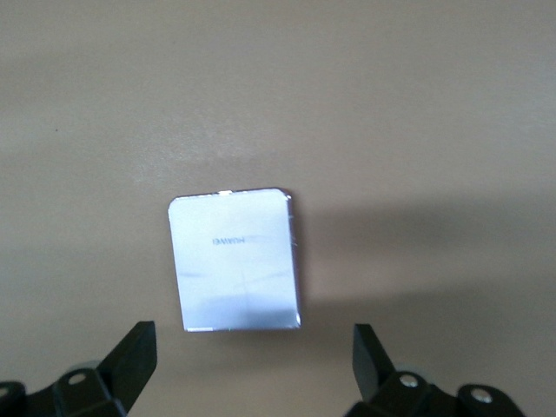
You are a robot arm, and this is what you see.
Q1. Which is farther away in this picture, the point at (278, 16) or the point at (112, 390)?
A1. the point at (278, 16)

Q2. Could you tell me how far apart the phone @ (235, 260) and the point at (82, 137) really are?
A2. 0.13 m

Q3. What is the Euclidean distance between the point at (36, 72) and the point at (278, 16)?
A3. 0.16 m

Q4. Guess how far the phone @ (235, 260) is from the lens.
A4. 0.20 m

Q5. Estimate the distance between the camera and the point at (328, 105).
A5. 0.20 m

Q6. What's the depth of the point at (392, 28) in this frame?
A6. 0.20 m

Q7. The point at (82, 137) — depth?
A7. 0.22 m

